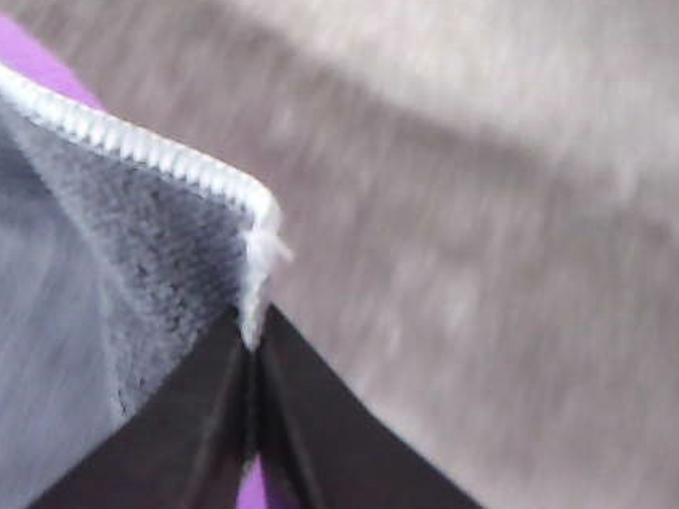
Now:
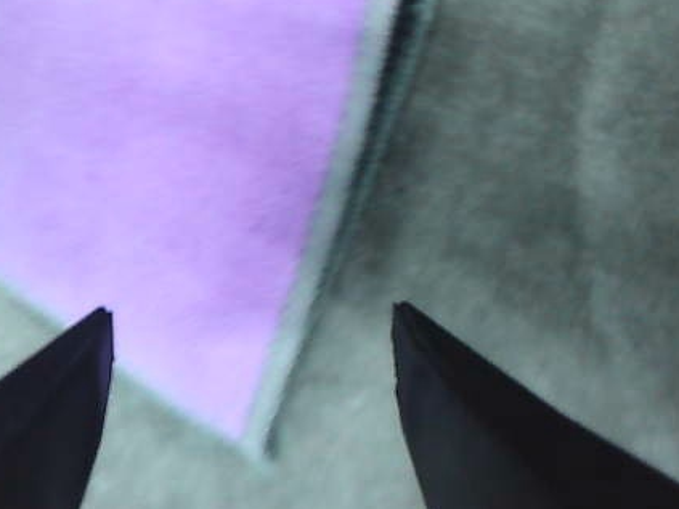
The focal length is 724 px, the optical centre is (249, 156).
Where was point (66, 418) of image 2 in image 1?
on the gripper
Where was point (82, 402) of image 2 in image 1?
on the gripper
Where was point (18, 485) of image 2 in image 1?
on the gripper
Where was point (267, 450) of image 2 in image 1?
out of view
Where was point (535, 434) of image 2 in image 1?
on the gripper
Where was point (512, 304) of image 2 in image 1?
out of view
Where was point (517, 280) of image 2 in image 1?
out of view
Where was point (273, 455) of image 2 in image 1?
out of view
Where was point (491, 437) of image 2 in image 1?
on the gripper
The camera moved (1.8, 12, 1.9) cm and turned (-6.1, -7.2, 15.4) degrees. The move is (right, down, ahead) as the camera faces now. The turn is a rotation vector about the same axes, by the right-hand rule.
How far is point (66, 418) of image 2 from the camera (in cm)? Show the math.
In image 1: it moves with the camera, so can't triangulate
Estimated depth ~ 9.7 cm
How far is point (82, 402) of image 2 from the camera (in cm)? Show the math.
In image 1: it moves with the camera, so can't triangulate
Estimated depth ~ 10.4 cm
